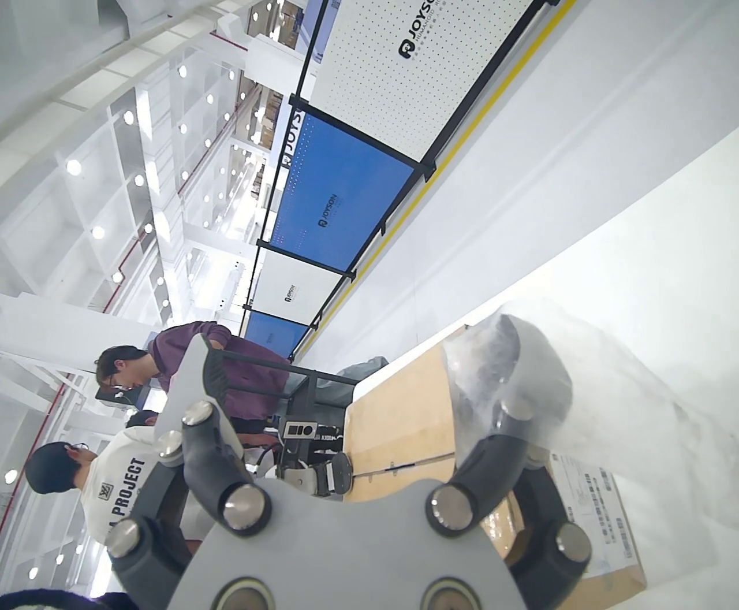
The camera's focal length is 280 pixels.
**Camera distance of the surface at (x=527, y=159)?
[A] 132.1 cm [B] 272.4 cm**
A

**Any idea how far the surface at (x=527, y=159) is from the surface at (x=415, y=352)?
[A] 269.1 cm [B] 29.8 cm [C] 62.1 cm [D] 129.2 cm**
D

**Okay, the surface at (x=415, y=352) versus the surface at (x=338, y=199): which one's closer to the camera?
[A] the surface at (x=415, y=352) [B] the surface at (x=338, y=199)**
A

